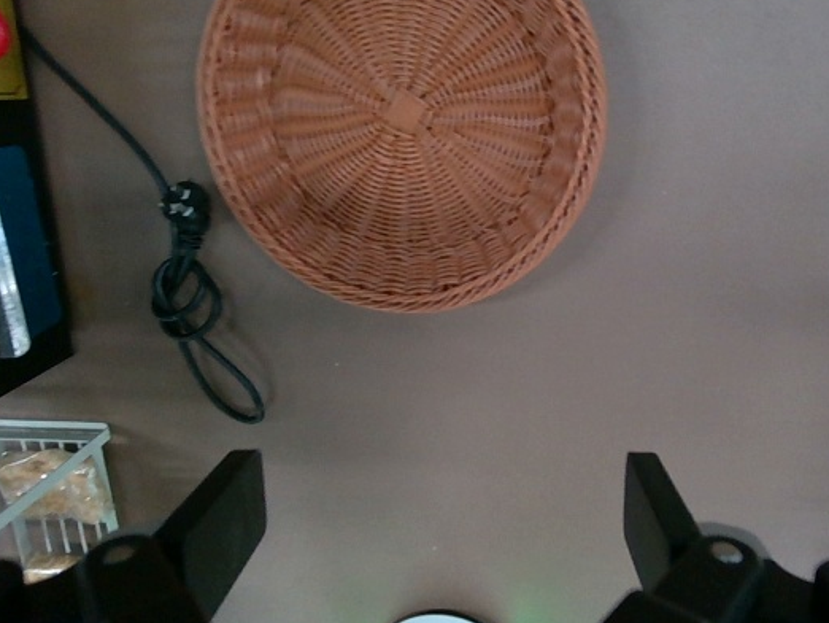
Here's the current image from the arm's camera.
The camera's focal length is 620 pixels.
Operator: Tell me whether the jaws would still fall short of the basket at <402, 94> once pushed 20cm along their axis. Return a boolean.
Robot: True
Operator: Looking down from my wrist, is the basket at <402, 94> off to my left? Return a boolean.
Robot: True
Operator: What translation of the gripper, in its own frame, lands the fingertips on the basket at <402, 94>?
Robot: 5.7cm to the left, then 12.9cm up, then 33.4cm forward
